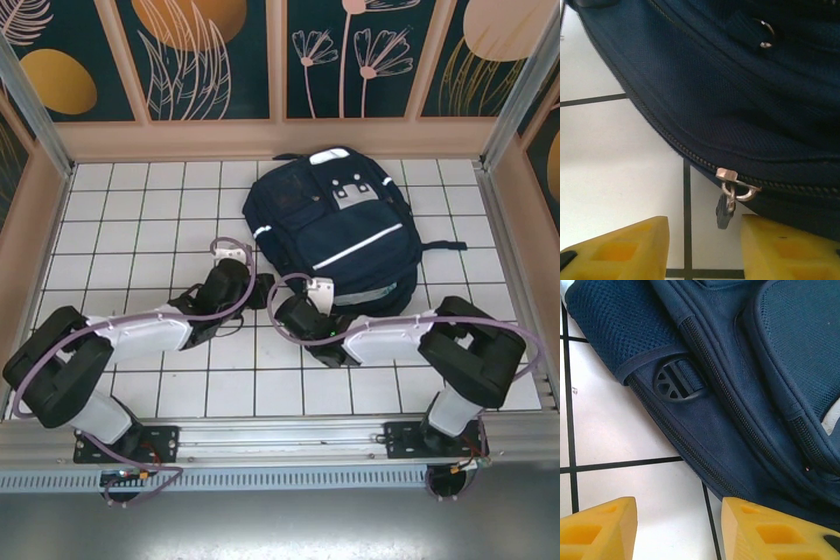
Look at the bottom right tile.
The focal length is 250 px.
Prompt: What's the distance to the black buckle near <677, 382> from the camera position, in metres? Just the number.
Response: 0.163

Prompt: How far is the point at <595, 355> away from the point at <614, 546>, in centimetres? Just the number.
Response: 15.9

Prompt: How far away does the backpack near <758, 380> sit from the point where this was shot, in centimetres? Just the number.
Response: 16.1

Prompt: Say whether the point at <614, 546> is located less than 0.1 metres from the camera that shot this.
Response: yep

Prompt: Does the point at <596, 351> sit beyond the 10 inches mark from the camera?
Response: nope

